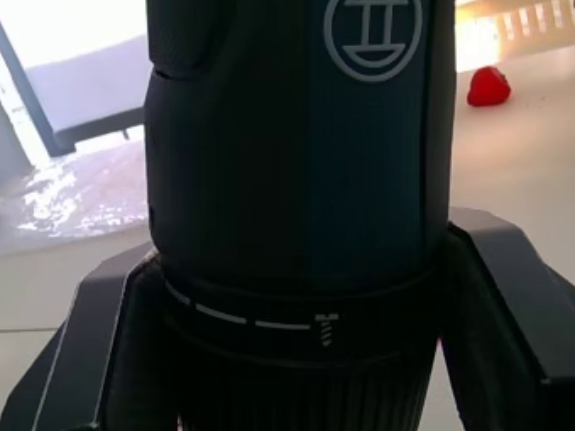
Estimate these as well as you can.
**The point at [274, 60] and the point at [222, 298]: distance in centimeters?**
3

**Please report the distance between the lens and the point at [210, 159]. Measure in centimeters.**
7

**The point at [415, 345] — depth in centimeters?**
8

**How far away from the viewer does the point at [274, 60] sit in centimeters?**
7

